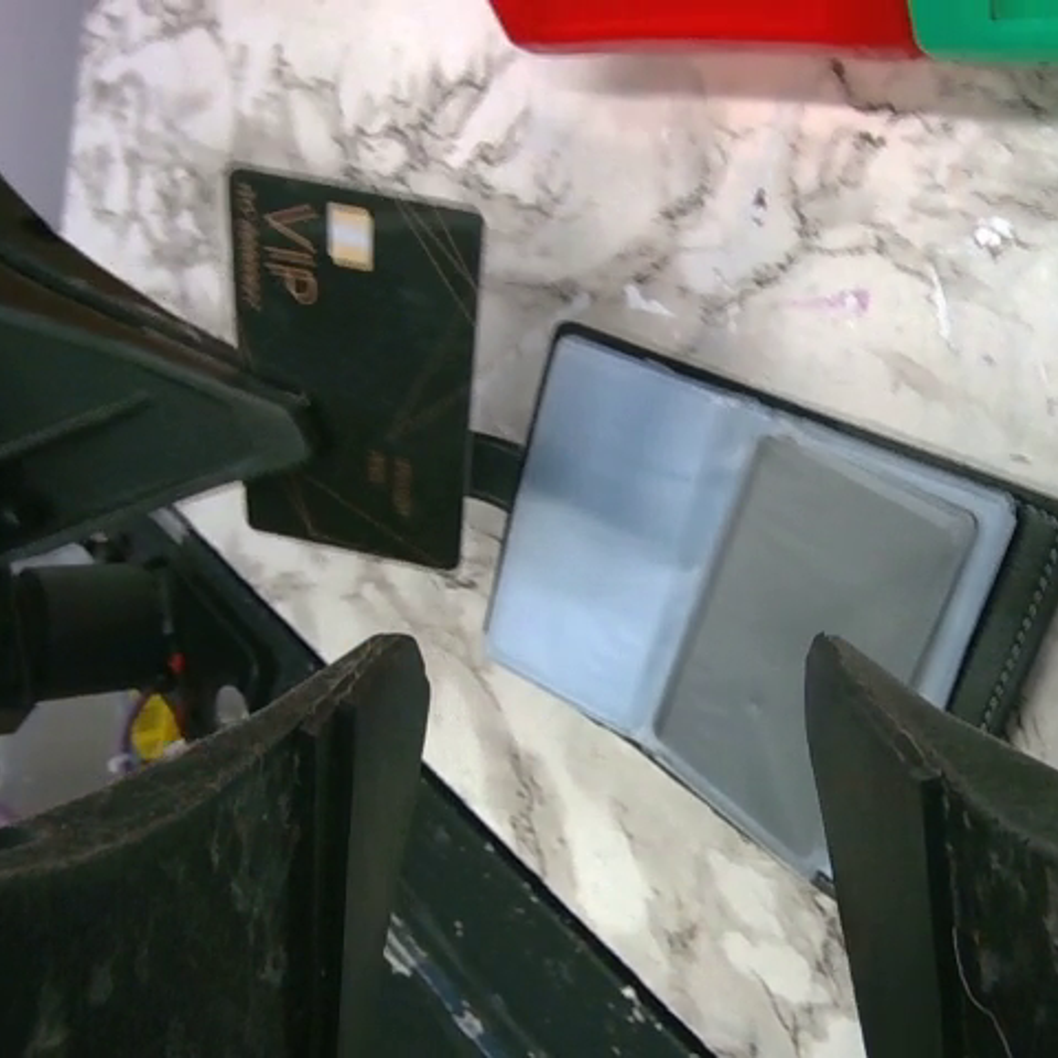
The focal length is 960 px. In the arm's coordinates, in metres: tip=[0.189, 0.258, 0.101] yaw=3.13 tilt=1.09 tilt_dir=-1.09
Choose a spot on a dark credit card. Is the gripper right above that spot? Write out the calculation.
Dark credit card: at (355, 263)
Where the gripper would land: (891, 624)
Offset right in the picture: about -0.068 m
Offset up in the picture: about 0.075 m
Picture right, in the arm's axes = (cos(yaw), sin(yaw)) = (cos(3.13), sin(3.13)) = (-1.000, 0.012)
Picture up, in the arm's axes = (-sin(yaw), cos(yaw)) = (-0.012, -1.000)
Move = offset right * picture right + offset up * picture up = -0.068 * (-1.000, 0.012) + 0.075 * (-0.012, -1.000) = (0.067, -0.076) m
Target = tip + move = (0.189, 0.258) + (0.067, -0.076) = (0.256, 0.182) m
Distance to move = sqrt(0.067^2 + (-0.076)^2) = 0.101 m
Lined up (within 0.02 m)? 0.101 >= 0.02, so no
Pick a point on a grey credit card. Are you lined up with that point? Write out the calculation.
Grey credit card: at (843, 549)
Where the gripper would land: (891, 624)
Offset right in the picture: about -0.005 m
Offset up in the picture: about 0.017 m
Picture right, in the arm's axes = (cos(yaw), sin(yaw)) = (cos(3.13), sin(3.13)) = (-1.000, 0.012)
Picture up, in the arm's axes = (-sin(yaw), cos(yaw)) = (-0.012, -1.000)
Move = offset right * picture right + offset up * picture up = -0.005 * (-1.000, 0.012) + 0.017 * (-0.012, -1.000) = (0.005, -0.017) m
Target = tip + move = (0.189, 0.258) + (0.005, -0.017) = (0.194, 0.241) m
Distance to move = sqrt(0.005^2 + (-0.017)^2) = 0.018 m
Lined up (within 0.02 m)? 0.018 < 0.02, so yes
